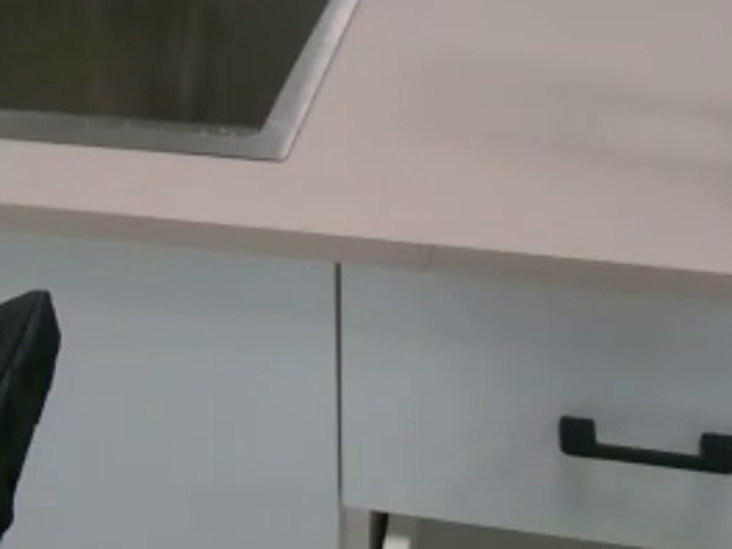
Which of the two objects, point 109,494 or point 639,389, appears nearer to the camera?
point 639,389

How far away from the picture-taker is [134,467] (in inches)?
24.80

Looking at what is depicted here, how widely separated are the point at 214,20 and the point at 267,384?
0.456m

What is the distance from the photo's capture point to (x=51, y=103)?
963 mm

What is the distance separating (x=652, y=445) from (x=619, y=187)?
0.512 feet

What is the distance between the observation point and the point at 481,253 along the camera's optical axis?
46.5 centimetres

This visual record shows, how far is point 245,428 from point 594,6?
1.416 feet

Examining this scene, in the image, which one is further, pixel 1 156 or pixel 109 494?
pixel 109 494

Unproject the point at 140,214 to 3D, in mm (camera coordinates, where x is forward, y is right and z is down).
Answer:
(486, -121, -31)

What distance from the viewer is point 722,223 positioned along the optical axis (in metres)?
0.489

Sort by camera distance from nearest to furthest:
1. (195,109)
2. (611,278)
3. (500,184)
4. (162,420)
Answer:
(611,278)
(500,184)
(162,420)
(195,109)

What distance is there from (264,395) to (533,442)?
6.69 inches

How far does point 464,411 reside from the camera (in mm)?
549

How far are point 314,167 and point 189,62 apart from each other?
17.17 inches

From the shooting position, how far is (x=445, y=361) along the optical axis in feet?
1.736

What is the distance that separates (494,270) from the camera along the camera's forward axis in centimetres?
46.8

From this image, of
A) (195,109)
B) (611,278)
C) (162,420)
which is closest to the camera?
(611,278)

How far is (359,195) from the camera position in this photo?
1.656 ft

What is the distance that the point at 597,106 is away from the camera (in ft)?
1.969

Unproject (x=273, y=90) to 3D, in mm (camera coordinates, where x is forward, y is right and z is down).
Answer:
(627, -63, -122)

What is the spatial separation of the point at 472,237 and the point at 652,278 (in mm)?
92

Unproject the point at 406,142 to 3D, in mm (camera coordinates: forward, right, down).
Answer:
(554, 23, -77)
